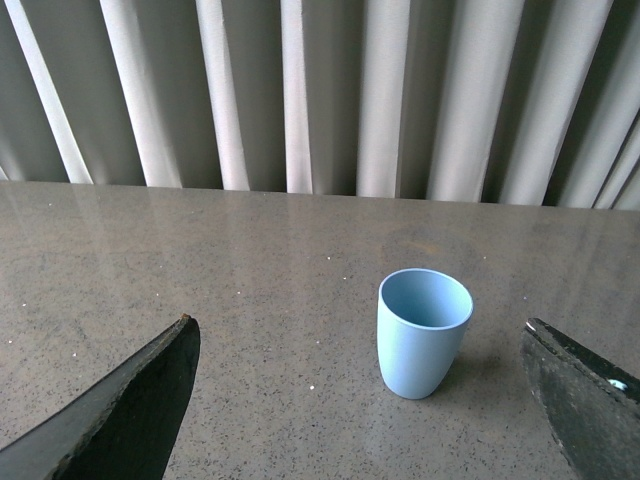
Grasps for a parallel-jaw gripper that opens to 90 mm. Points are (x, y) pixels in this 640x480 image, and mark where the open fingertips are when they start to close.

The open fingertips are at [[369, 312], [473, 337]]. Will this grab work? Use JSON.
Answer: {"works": true}

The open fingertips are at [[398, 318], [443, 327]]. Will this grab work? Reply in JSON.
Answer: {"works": false, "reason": "misses"}

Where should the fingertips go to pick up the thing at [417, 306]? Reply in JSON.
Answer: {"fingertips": [[370, 311], [473, 334]]}

